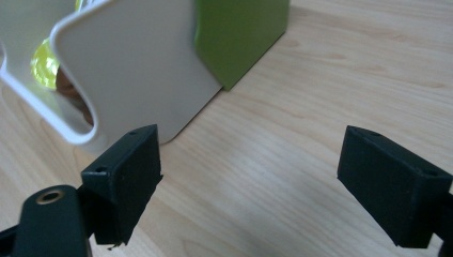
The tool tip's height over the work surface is 2.4 inches.
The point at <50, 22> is 2.7 inches above the work surface.
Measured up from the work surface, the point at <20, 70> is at 2.0 inches.
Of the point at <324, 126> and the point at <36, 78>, the point at <36, 78> is higher.
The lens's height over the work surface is 6.1 inches.
